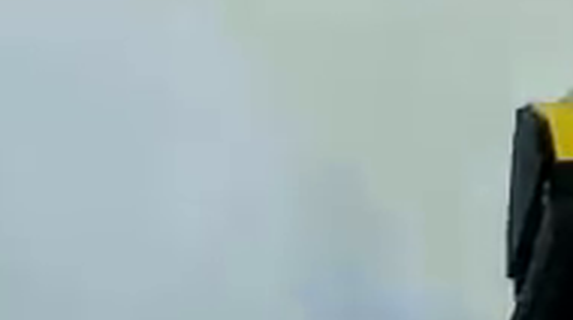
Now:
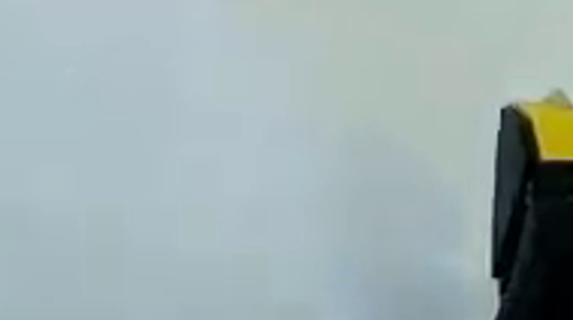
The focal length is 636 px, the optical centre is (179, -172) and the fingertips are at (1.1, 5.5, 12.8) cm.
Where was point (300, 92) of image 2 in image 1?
[263, 115]
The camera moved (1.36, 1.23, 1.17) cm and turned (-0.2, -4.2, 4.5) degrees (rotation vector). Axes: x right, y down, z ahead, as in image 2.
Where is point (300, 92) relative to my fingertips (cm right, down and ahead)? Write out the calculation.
In image 1: (263, 115)
Lens distortion: large, but it has little effect on this depth
With the camera's turn undone = (263, 115) rotated by (0.2, 4.2, -4.5) degrees = (333, 107)
Parallax in x = 333 − 300 = 33 px
Pixels from centre = 333 − 179 = 154 px
Depth = (focal length × move right − pixels from centre × move ahead) / parallax = (636 × 1.36 − 154 × 1.17) / 33 = (864.96 − 180.18) / 33 = 684.78 / 33 = 20.8 cm
Right of the camera ≈ 4.3 cm
Down from the camera ≈ 9.3 cm
From the fingertips = (right, down, depth) − fingertips = (4.3, 9.3, 20.8) − (1.1, 5.5, 12.8) = (3.2, 3.8, 8.0) cm
Is that point where the fingertips would close? no
